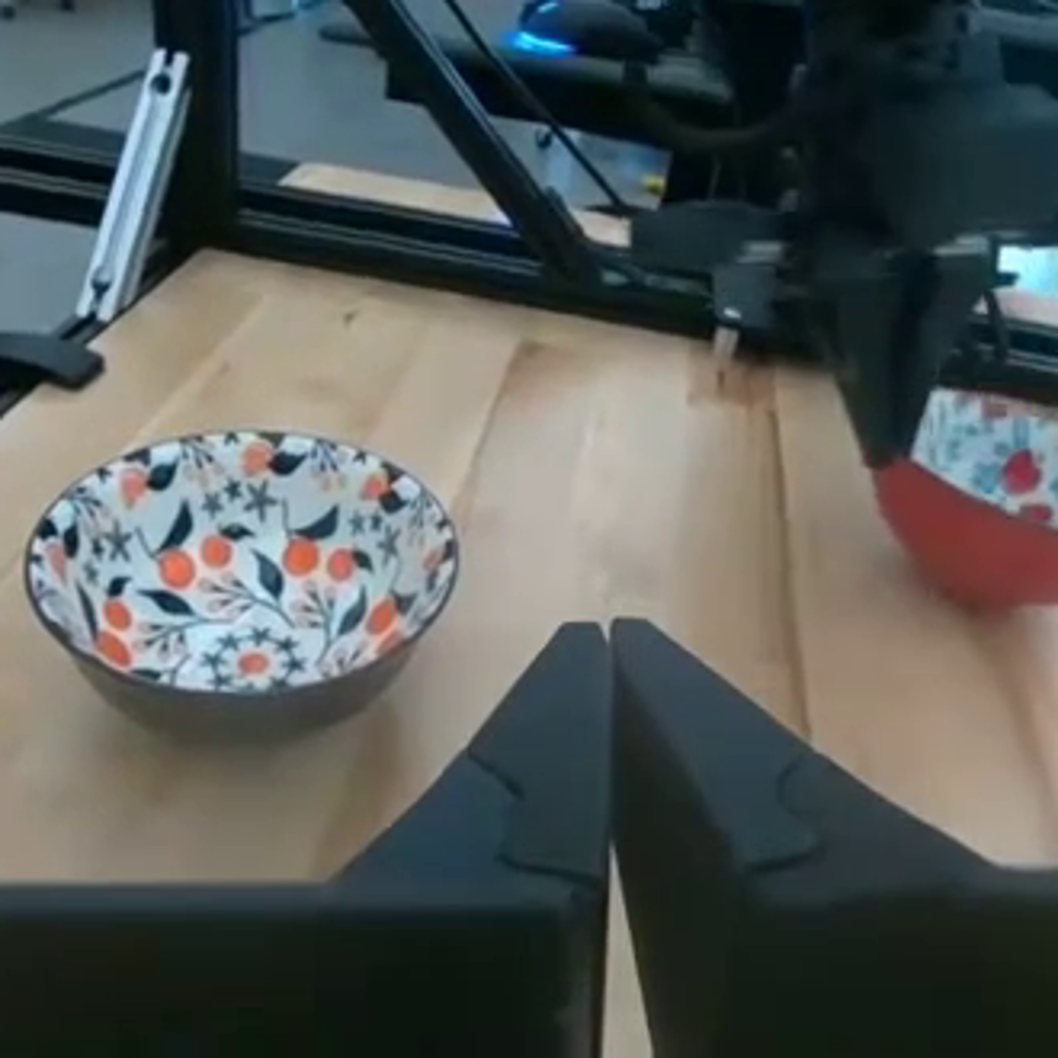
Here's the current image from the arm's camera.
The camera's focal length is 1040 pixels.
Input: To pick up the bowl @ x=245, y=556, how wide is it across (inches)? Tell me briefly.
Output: That'd be about 5 inches.
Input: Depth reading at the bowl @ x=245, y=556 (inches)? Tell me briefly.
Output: Maybe 14 inches.
